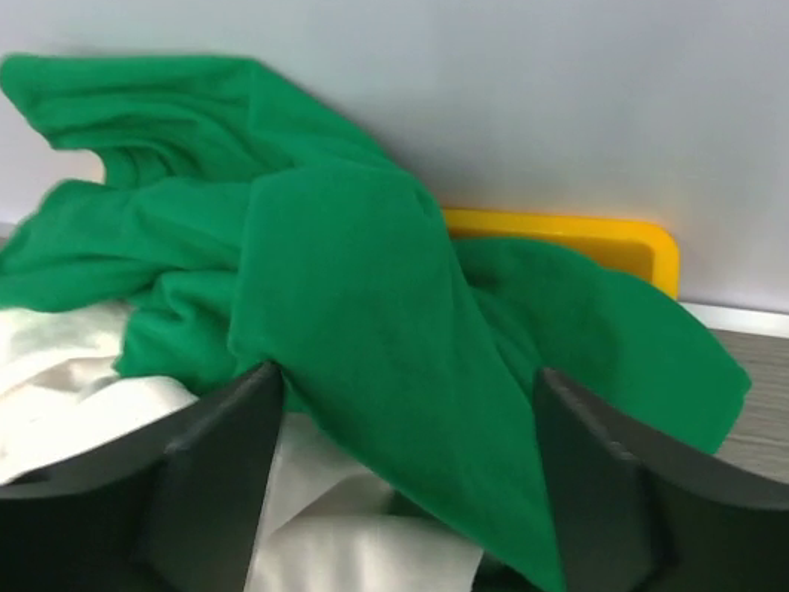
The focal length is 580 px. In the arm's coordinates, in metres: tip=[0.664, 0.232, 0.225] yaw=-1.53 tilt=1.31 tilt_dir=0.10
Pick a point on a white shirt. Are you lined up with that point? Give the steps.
White shirt: at (27, 385)
Where the gripper would land if lowered straight down: (415, 394)
Offset right in the picture ≈ -0.144 m
Offset up in the picture ≈ 0.014 m
Picture right, in the arm's axes = (cos(yaw), sin(yaw)) = (cos(-1.53), sin(-1.53)) = (0.041, -0.999)
Picture up, in the arm's axes = (-sin(yaw), cos(yaw)) = (0.999, 0.041)
Move = offset right * picture right + offset up * picture up = -0.144 * (0.041, -0.999) + 0.014 * (0.999, 0.041) = (0.008, 0.144) m
Target = tip + move = (0.664, 0.232) + (0.008, 0.144) = (0.672, 0.376) m
Distance to move = sqrt(0.008^2 + 0.144^2) = 0.144 m
Lined up (within 0.02 m)? 0.144 >= 0.02, so no
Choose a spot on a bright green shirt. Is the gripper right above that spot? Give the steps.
Bright green shirt: at (341, 252)
Where the gripper would land if lowered straight down: (415, 394)
Offset right in the picture ≈ -0.018 m
Offset up in the picture ≈ 0.037 m
Picture right, in the arm's axes = (cos(yaw), sin(yaw)) = (cos(-1.53), sin(-1.53)) = (0.041, -0.999)
Picture up, in the arm's axes = (-sin(yaw), cos(yaw)) = (0.999, 0.041)
Move = offset right * picture right + offset up * picture up = -0.018 * (0.041, -0.999) + 0.037 * (0.999, 0.041) = (0.036, 0.019) m
Target = tip + move = (0.664, 0.232) + (0.036, 0.019) = (0.700, 0.251) m
Distance to move = sqrt(0.036^2 + 0.019^2) = 0.041 m
Lined up (within 0.02 m)? 0.041 >= 0.02, so no
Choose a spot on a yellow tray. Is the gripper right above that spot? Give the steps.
Yellow tray: at (569, 231)
Where the gripper would land if lowered straight down: (415, 394)
Offset right in the picture ≈ 0.054 m
Offset up in the picture ≈ 0.111 m
Picture right, in the arm's axes = (cos(yaw), sin(yaw)) = (cos(-1.53), sin(-1.53)) = (0.041, -0.999)
Picture up, in the arm's axes = (-sin(yaw), cos(yaw)) = (0.999, 0.041)
Move = offset right * picture right + offset up * picture up = 0.054 * (0.041, -0.999) + 0.111 * (0.999, 0.041) = (0.113, -0.049) m
Target = tip + move = (0.664, 0.232) + (0.113, -0.049) = (0.777, 0.183) m
Distance to move = sqrt(0.113^2 + (-0.049)^2) = 0.123 m
Lined up (within 0.02 m)? 0.123 >= 0.02, so no
